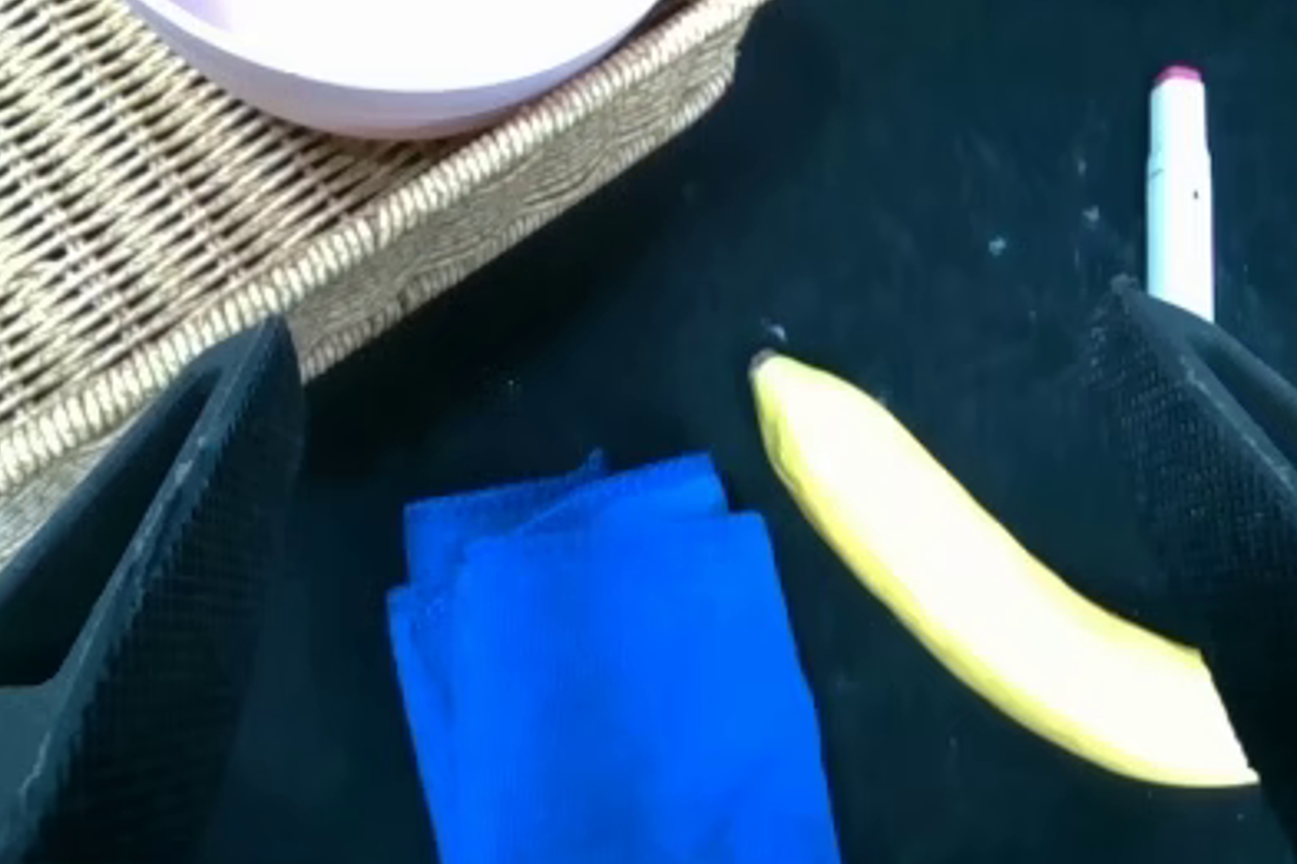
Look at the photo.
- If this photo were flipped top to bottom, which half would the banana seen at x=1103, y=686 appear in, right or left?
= right
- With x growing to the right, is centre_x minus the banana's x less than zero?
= yes
